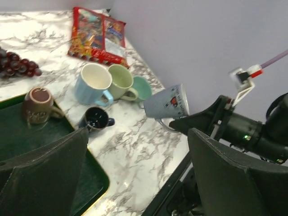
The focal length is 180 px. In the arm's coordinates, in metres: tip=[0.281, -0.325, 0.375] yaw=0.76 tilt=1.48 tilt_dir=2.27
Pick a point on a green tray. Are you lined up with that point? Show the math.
Green tray: at (90, 180)
Going straight down, the gripper lands at: (59, 191)
Gap right in the image: about 0.067 m
Gap up in the image: about 0.030 m
Image right, in the arm's axes = (cos(yaw), sin(yaw)) = (cos(0.76), sin(0.76)) = (0.725, 0.689)
Image up, in the arm's axes = (-sin(yaw), cos(yaw)) = (-0.689, 0.725)
Move = gap right * image right + gap up * image up = 0.067 * (0.725, 0.689) + 0.030 * (-0.689, 0.725) = (0.028, 0.068) m
Target = tip + move = (0.281, -0.325) + (0.028, 0.068) = (0.309, -0.257) m
Distance to move = sqrt(0.028^2 + 0.068^2) = 0.074 m
Lined up (within 0.02 m)? 0.074 >= 0.02, so no
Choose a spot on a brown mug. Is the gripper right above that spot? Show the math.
Brown mug: at (38, 104)
Going straight down, the gripper lands at: (59, 191)
Gap right in the image: about -0.096 m
Gap up in the image: about 0.150 m
Image right, in the arm's axes = (cos(yaw), sin(yaw)) = (cos(0.76), sin(0.76)) = (0.725, 0.689)
Image up, in the arm's axes = (-sin(yaw), cos(yaw)) = (-0.689, 0.725)
Move = gap right * image right + gap up * image up = -0.096 * (0.725, 0.689) + 0.150 * (-0.689, 0.725) = (-0.173, 0.043) m
Target = tip + move = (0.281, -0.325) + (-0.173, 0.043) = (0.108, -0.282) m
Distance to move = sqrt((-0.173)^2 + 0.043^2) = 0.178 m
Lined up (within 0.02 m)? 0.178 >= 0.02, so no
